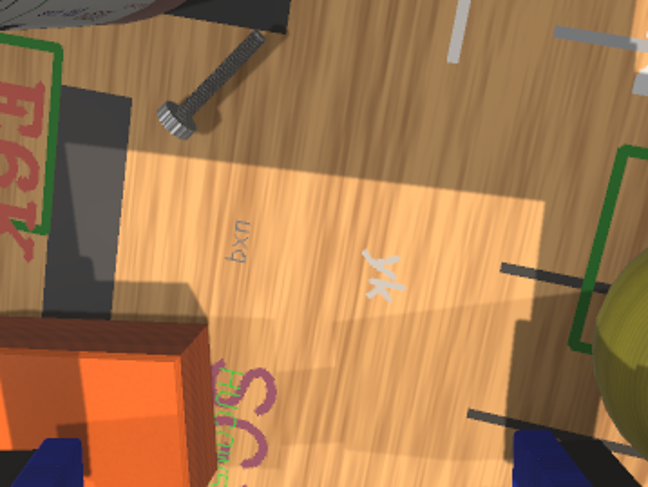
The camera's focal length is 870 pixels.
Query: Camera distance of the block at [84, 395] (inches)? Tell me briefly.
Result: The block at [84, 395] appears at a camera distance of 6.0 in.
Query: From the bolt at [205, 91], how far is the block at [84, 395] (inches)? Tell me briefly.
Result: The bolt at [205, 91] and the block at [84, 395] are 2.3 in apart.
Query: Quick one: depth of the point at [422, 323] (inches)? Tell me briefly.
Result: Relative to the camera, the point at [422, 323] sits at a depth of 6.1 in.
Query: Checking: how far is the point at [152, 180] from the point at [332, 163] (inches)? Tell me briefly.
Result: Measured in 3D, the distance from the point at [152, 180] to the point at [332, 163] is 1.3 in.
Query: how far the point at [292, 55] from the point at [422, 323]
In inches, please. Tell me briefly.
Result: The distance of the point at [292, 55] from the point at [422, 323] is about 2.1 in.
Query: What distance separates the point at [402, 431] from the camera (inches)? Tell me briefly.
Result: The estimated depth of the point at [402, 431] from the camera is 6.4 in.
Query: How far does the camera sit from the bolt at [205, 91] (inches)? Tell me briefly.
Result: The camera is separated from the bolt at [205, 91] by 5.8 in.
